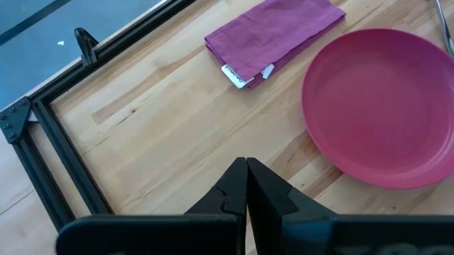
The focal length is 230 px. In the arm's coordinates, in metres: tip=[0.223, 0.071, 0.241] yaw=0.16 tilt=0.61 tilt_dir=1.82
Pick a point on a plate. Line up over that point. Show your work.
Plate: at (383, 106)
Spot straight below the gripper: (246, 184)
Offset right in the image ~ 0.222 m
Offset up in the image ~ 0.120 m
Image right, in the arm's axes = (cos(yaw), sin(yaw)) = (cos(0.16), sin(0.16)) = (0.987, 0.159)
Image up, in the arm's axes = (-sin(yaw), cos(yaw)) = (-0.159, 0.987)
Move = offset right * image right + offset up * image up = 0.222 * (0.987, 0.159) + 0.120 * (-0.159, 0.987) = (0.200, 0.154) m
Target = tip + move = (0.223, 0.071) + (0.200, 0.154) = (0.423, 0.225) m
Length of the move = sqrt(0.200**2 + 0.154**2) = 0.252 m
Lined up before the move (within 0.02 m)? 0.252 >= 0.02, so no
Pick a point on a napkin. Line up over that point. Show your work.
Napkin: at (273, 35)
Spot straight below the gripper: (246, 184)
Offset right in the image ~ 0.052 m
Offset up in the image ~ 0.256 m
Image right, in the arm's axes = (cos(yaw), sin(yaw)) = (cos(0.16), sin(0.16)) = (0.987, 0.159)
Image up, in the arm's axes = (-sin(yaw), cos(yaw)) = (-0.159, 0.987)
Move = offset right * image right + offset up * image up = 0.052 * (0.987, 0.159) + 0.256 * (-0.159, 0.987) = (0.011, 0.261) m
Target = tip + move = (0.223, 0.071) + (0.011, 0.261) = (0.234, 0.332) m
Length of the move = sqrt(0.011**2 + 0.261**2) = 0.261 m
Lined up before the move (within 0.02 m)? 0.261 >= 0.02, so no
